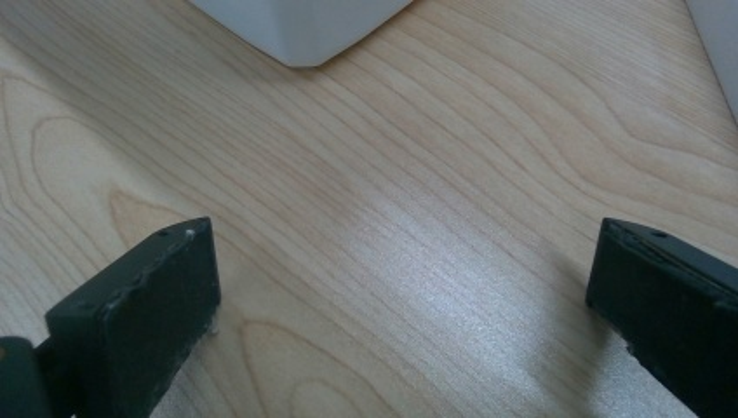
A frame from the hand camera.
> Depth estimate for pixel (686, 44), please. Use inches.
5.4 inches.
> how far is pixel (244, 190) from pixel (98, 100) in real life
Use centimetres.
6.5 centimetres.
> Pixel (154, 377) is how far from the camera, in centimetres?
6.2 centimetres.
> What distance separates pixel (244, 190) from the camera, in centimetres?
11.2 centimetres.
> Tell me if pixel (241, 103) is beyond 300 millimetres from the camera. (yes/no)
No.
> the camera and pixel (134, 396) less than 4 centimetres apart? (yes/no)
No.
